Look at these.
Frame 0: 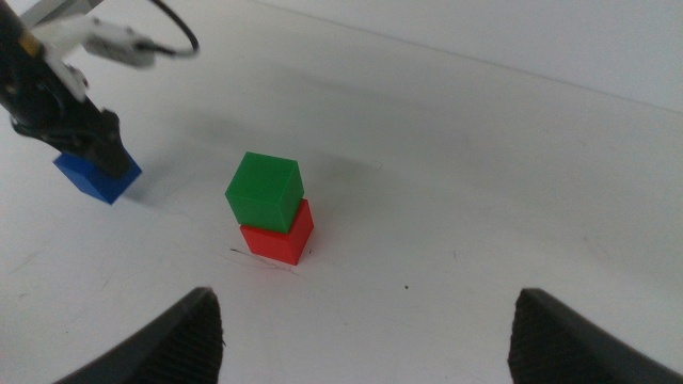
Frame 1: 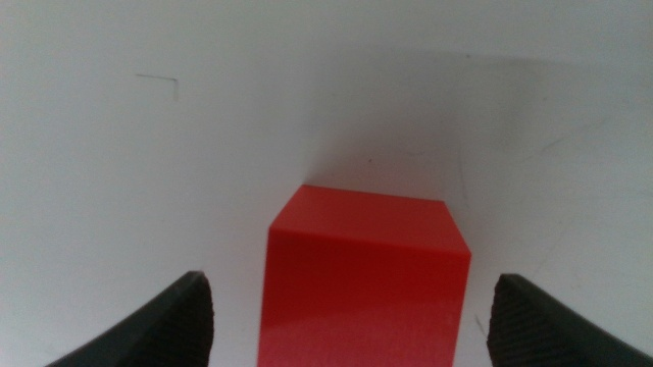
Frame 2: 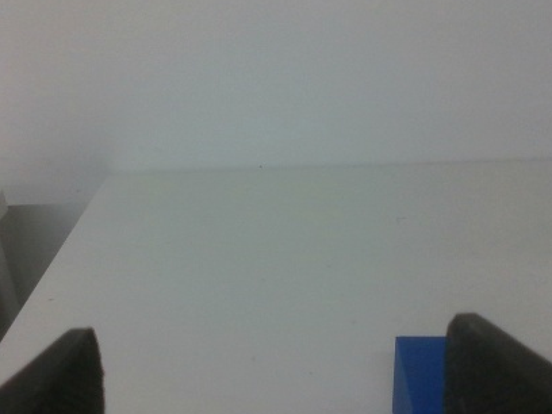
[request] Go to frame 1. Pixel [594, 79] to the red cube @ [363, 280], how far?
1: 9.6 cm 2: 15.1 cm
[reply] 1: 9.6 cm
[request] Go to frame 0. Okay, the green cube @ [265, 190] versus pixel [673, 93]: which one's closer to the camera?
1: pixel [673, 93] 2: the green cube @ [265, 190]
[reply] 2: the green cube @ [265, 190]
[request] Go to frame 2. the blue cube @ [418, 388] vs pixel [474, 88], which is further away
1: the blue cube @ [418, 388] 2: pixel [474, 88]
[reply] 2: pixel [474, 88]
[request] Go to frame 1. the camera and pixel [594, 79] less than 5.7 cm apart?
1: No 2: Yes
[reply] 1: No
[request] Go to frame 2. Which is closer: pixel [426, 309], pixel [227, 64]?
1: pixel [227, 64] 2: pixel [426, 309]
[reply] 2: pixel [426, 309]
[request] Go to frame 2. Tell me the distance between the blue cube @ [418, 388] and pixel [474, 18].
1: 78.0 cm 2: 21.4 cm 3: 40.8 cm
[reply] 3: 40.8 cm
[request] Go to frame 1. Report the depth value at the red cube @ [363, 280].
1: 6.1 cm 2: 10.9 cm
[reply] 2: 10.9 cm
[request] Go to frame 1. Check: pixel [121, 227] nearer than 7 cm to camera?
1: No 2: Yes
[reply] 1: No
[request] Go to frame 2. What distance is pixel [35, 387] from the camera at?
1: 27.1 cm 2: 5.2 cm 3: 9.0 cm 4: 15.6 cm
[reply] 3: 9.0 cm
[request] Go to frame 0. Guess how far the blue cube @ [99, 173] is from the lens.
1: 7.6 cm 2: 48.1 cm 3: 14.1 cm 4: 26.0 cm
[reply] 2: 48.1 cm
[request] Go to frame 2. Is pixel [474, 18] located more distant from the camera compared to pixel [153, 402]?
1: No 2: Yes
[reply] 2: Yes
